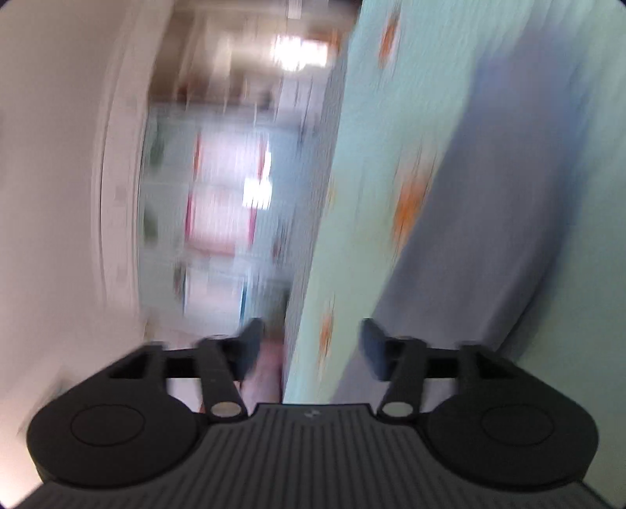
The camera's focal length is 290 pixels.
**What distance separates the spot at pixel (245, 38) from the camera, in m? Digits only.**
2.33

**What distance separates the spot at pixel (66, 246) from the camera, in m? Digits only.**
1.86

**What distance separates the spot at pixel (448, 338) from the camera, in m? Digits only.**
0.17

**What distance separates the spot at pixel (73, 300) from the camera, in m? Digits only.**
2.02

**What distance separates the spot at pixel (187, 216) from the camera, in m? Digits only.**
2.33

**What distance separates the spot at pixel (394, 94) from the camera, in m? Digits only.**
0.33

